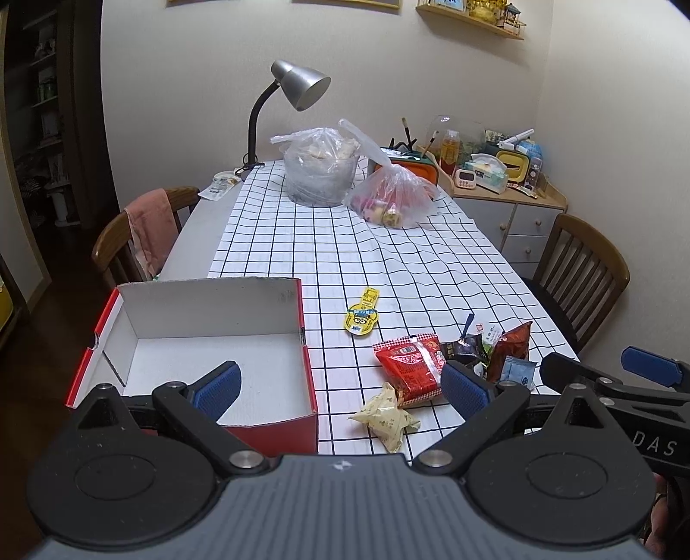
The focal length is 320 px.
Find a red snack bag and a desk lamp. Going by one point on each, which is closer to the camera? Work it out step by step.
Red snack bag: pixel (413, 362), depth: about 41.4 cm
Desk lamp: pixel (302, 86), depth: about 74.4 cm
Comparison: 41.4 < 74.4
Answer: red snack bag
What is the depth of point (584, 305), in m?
0.96
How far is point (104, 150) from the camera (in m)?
2.06
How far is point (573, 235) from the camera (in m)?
1.01
